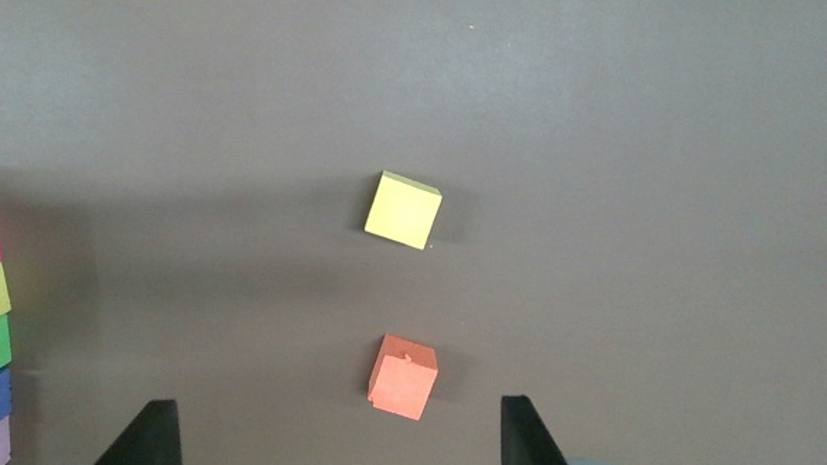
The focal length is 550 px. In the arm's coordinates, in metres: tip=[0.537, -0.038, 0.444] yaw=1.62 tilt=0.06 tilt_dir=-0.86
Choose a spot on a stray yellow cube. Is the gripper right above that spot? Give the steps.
Stray yellow cube: at (405, 209)
Where the gripper would land: (382, 205)
Gap right in the picture ≈ 0.022 m
Gap up in the picture ≈ -0.004 m
Picture right, in the arm's axes = (cos(yaw), sin(yaw)) = (cos(1.62), sin(1.62)) = (-0.049, 0.999)
Picture up, in the arm's axes = (-sin(yaw), cos(yaw)) = (-0.999, -0.049)
Move = gap right * picture right + gap up * picture up = 0.022 * (-0.049, 0.999) + (-0.004) * (-0.999, -0.049) = (0.003, 0.022) m
Goal = tip + move = (0.537, -0.038) + (0.003, 0.022) = (0.540, -0.016) m
Distance to move = sqrt(0.003^2 + 0.022^2) = 0.022 m
Lined up (within 0.02 m)? 0.022 >= 0.02, so no
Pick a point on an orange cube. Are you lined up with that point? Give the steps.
Orange cube: at (405, 373)
Where the gripper would land: (382, 205)
Gap right in the picture ≈ 0.021 m
Gap up in the picture ≈ -0.179 m
Picture right, in the arm's axes = (cos(yaw), sin(yaw)) = (cos(1.62), sin(1.62)) = (-0.049, 0.999)
Picture up, in the arm's axes = (-sin(yaw), cos(yaw)) = (-0.999, -0.049)
Move = gap right * picture right + gap up * picture up = 0.021 * (-0.049, 0.999) + (-0.179) * (-0.999, -0.049) = (0.178, 0.030) m
Goal = tip + move = (0.537, -0.038) + (0.178, 0.030) = (0.715, -0.008) m
Distance to move = sqrt(0.178^2 + 0.030^2) = 0.181 m
Lined up (within 0.02 m)? 0.181 >= 0.02, so no
